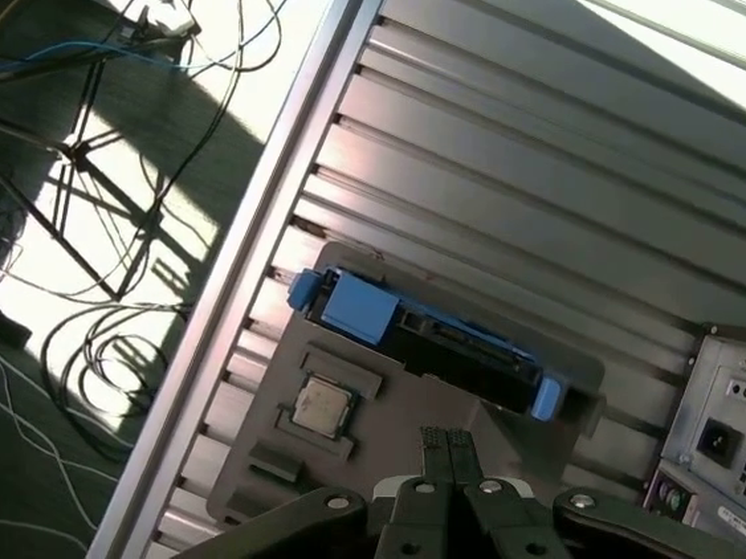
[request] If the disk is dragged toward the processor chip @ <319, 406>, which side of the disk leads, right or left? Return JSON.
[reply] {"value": "left"}
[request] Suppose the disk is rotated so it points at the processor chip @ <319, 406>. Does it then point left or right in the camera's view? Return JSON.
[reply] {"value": "left"}
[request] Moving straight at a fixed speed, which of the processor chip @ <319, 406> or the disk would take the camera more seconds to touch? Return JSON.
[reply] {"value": "the processor chip"}
